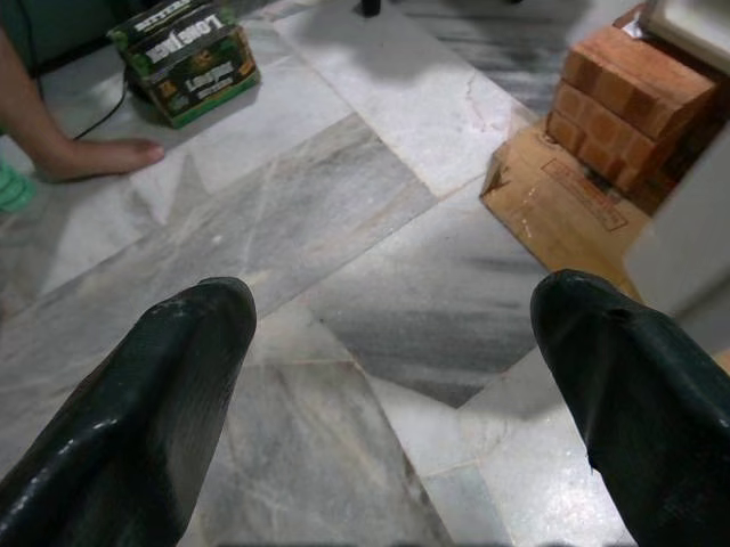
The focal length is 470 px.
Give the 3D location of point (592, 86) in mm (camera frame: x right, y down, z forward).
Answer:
(373, -309, 755)

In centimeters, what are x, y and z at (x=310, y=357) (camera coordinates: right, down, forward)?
(-9.1, 13.9, 77.2)

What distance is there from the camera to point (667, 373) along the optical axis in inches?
2.43

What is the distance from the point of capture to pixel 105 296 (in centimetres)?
88.3

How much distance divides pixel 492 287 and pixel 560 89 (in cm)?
37.5

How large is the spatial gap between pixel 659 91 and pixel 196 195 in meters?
0.841

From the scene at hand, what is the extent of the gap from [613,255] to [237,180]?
0.726 meters

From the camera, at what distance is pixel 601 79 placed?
733 mm

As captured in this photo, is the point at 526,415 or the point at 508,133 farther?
the point at 508,133

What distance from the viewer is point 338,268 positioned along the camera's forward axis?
33.06 inches

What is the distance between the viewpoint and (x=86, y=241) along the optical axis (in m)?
0.945

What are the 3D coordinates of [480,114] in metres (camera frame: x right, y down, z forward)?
(0.239, -0.332, 0.962)

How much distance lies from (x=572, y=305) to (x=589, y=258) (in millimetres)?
777

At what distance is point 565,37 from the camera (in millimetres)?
1034

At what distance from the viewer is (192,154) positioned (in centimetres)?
101.0

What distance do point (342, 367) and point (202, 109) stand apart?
26.88 inches

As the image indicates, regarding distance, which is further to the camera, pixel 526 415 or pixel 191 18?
pixel 191 18

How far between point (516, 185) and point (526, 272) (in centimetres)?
18.3

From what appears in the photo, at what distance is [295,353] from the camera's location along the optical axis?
2.553 feet

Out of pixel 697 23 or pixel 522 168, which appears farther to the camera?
pixel 522 168

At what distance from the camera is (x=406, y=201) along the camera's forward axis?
88.6cm
